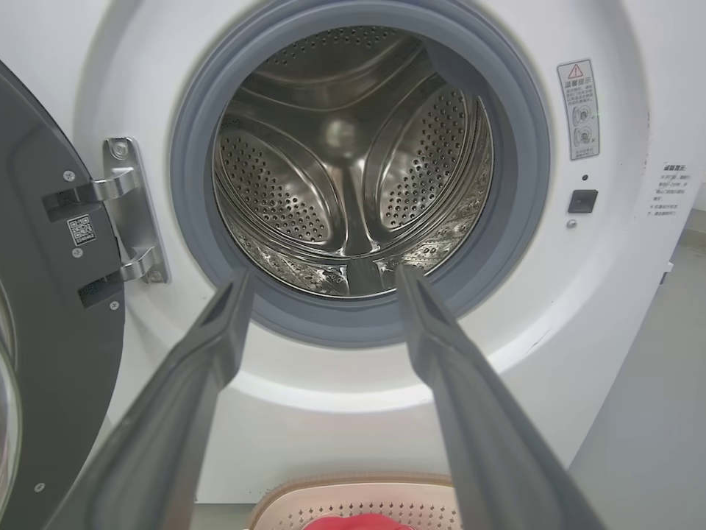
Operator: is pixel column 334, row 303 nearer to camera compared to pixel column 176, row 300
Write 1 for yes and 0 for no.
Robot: 0
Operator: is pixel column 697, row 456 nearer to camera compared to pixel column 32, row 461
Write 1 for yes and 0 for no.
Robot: 0
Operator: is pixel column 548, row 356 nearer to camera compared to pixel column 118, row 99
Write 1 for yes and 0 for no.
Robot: 0
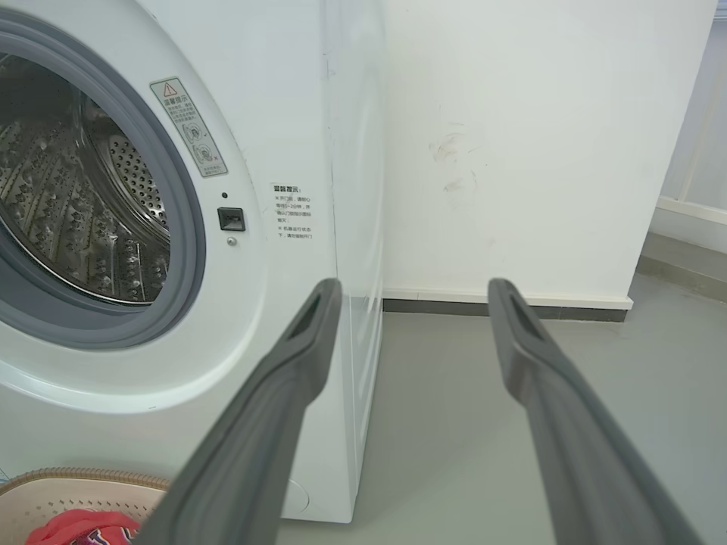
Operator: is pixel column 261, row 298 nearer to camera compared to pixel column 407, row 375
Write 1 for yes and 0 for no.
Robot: 1
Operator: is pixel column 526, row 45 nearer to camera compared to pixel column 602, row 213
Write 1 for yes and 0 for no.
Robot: 1
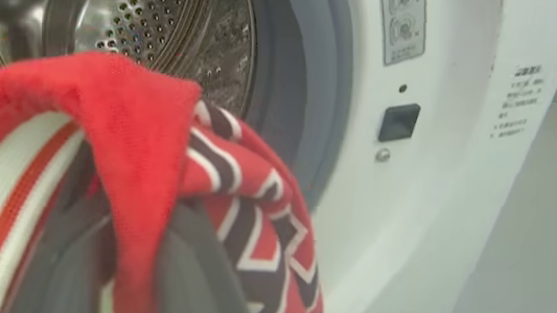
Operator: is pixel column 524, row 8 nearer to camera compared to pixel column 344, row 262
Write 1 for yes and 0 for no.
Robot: 1
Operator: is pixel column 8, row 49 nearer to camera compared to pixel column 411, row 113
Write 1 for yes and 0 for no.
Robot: 0
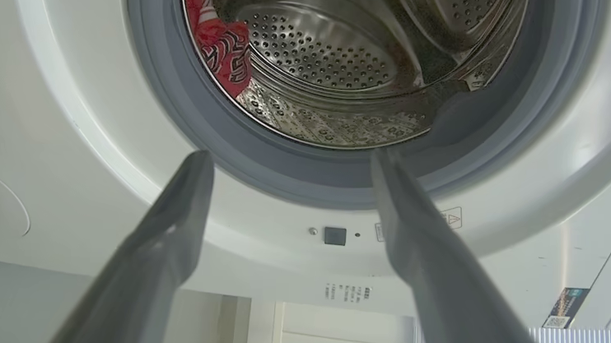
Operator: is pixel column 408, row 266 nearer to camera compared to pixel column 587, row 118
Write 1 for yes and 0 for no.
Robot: 1
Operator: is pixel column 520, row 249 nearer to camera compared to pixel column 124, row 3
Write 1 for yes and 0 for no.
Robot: 0
